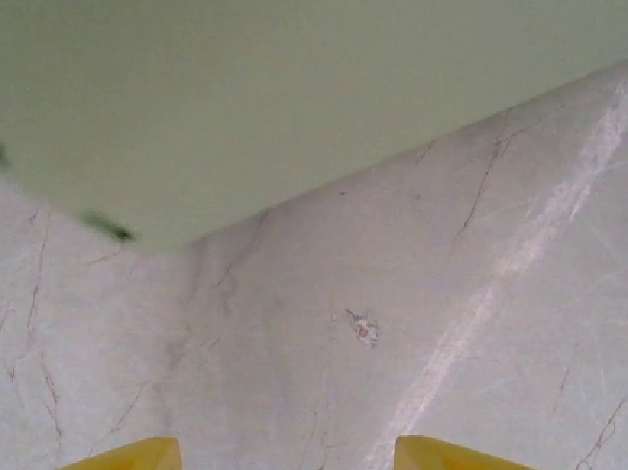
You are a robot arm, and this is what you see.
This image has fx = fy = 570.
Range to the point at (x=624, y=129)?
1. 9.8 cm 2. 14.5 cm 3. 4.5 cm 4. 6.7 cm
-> 2
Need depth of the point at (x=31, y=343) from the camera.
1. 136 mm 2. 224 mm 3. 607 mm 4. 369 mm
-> 1
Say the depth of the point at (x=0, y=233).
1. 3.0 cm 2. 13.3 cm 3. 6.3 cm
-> 2
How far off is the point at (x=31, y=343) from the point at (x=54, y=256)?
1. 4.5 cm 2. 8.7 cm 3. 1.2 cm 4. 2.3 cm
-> 4
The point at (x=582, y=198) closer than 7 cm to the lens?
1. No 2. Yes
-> 1
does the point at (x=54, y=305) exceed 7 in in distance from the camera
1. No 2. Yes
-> 1
